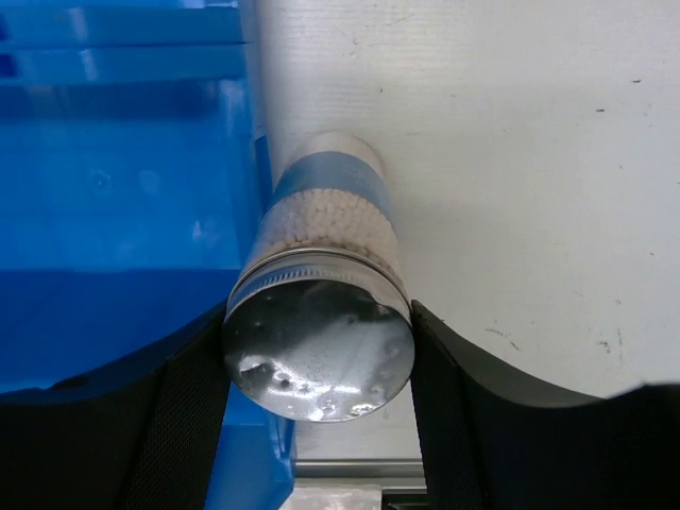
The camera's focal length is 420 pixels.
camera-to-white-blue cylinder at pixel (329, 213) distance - 5.6 inches
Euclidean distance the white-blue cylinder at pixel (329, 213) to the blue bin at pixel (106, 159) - 7.3 inches
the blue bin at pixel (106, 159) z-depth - 10.0 inches
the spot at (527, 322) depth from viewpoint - 12.0 inches
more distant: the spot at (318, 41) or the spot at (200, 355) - The spot at (318, 41)
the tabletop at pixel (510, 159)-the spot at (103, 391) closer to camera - The spot at (103, 391)
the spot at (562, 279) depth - 11.4 inches
